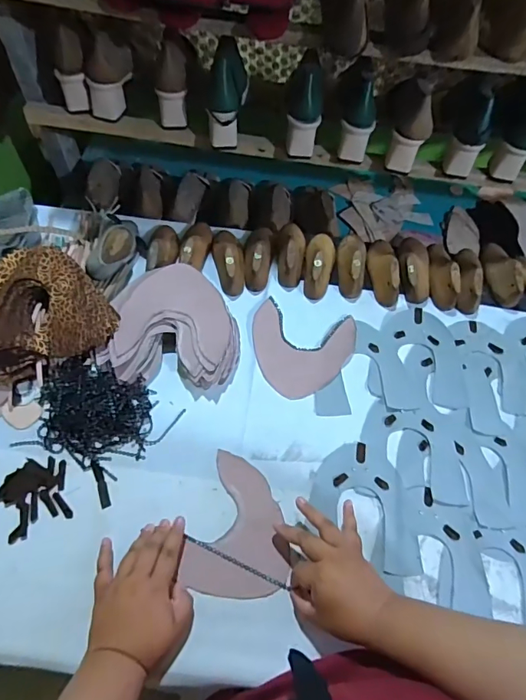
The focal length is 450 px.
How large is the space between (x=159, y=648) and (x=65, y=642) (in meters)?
0.115

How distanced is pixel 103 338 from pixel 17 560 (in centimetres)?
29.8

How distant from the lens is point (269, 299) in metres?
0.767

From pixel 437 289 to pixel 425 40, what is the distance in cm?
36.1

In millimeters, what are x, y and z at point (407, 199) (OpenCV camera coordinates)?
(357, -372, 1114)

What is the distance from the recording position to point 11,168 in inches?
44.44

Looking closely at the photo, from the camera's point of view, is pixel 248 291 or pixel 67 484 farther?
pixel 248 291

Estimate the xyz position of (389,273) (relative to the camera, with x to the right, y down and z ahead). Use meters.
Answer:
(0.212, -0.127, 0.752)

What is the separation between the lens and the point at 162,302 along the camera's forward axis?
0.688 meters

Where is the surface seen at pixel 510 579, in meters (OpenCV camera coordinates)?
(0.312, 0.289, 0.568)

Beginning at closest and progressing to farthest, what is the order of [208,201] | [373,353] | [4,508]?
1. [4,508]
2. [373,353]
3. [208,201]

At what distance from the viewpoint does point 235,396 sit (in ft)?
2.220

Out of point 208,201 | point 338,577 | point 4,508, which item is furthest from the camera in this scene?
point 208,201

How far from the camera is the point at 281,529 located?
538 mm

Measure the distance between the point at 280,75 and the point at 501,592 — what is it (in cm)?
106.1

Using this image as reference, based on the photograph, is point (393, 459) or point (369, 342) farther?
point (369, 342)

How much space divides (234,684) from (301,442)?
0.293 m

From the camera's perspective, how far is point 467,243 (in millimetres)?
1047

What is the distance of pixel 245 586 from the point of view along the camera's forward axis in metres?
0.545

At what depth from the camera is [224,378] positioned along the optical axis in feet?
2.169

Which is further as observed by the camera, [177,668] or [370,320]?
[370,320]

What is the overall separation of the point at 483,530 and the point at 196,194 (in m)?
0.806

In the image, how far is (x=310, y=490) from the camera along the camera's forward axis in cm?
61.4
